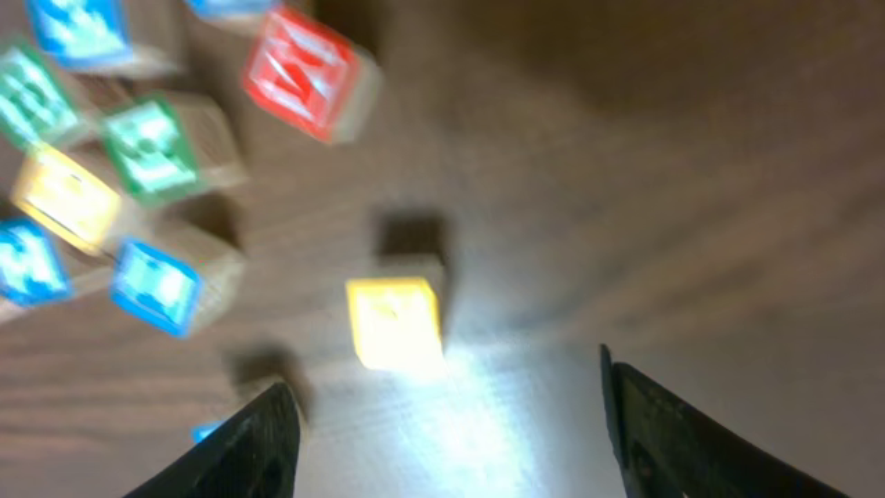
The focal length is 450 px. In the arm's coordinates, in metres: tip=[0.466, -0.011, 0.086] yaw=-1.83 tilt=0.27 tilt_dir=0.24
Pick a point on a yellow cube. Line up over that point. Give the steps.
Yellow cube: pixel (392, 303)
Going straight down, the gripper lands at: (468, 288)
Offset right in the image ≈ -0.025 m
Offset up in the image ≈ 0.002 m
Image right, in the arm's axes = (cos(yaw), sin(yaw)) = (cos(-1.83), sin(-1.83)) = (-0.256, -0.967)
Image up, in the arm's axes = (-sin(yaw), cos(yaw)) = (0.967, -0.256)
Move = offset right × image right + offset up × image up = -0.025 × (-0.256, -0.967) + 0.002 × (0.967, -0.256) = (0.008, 0.024) m
New position = tip + move = (0.466, -0.011) + (0.008, 0.024) = (0.474, 0.013) m
Distance to move = √(0.008² + 0.024²) = 0.025 m
Lined up already (within 0.02 m)? 0.025 ≥ 0.02, so no
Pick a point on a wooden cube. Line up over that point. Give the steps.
Wooden cube: pixel (311, 80)
Going straight down, the gripper lands at: (468, 288)
Offset right in the image ≈ -0.049 m
Offset up in the image ≈ 0.076 m
Image right, in the arm's axes = (cos(yaw), sin(yaw)) = (cos(-1.83), sin(-1.83)) = (-0.256, -0.967)
Image up, in the arm's axes = (-sin(yaw), cos(yaw)) = (0.967, -0.256)
Move = offset right × image right + offset up × image up = -0.049 × (-0.256, -0.967) + 0.076 × (0.967, -0.256) = (0.086, 0.028) m
New position = tip + move = (0.466, -0.011) + (0.086, 0.028) = (0.552, 0.017) m
Distance to move = √(0.086² + 0.028²) = 0.090 m
Lined up already (within 0.02 m)? 0.090 ≥ 0.02, so no
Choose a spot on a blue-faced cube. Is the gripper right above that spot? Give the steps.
Blue-faced cube: pixel (35, 281)
Going straight down, the gripper lands at: (468, 288)
Offset right in the image ≈ -0.170 m
Offset up in the image ≈ 0.002 m
Image right, in the arm's axes = (cos(yaw), sin(yaw)) = (cos(-1.83), sin(-1.83)) = (-0.256, -0.967)
Image up, in the arm's axes = (-sin(yaw), cos(yaw)) = (0.967, -0.256)
Move = offset right × image right + offset up × image up = -0.170 × (-0.256, -0.967) + 0.002 × (0.967, -0.256) = (0.045, 0.164) m
New position = tip + move = (0.466, -0.011) + (0.045, 0.164) = (0.511, 0.153) m
Distance to move = √(0.045² + 0.164²) = 0.170 m
Lined up (within 0.02 m)? 0.170 ≥ 0.02, so no
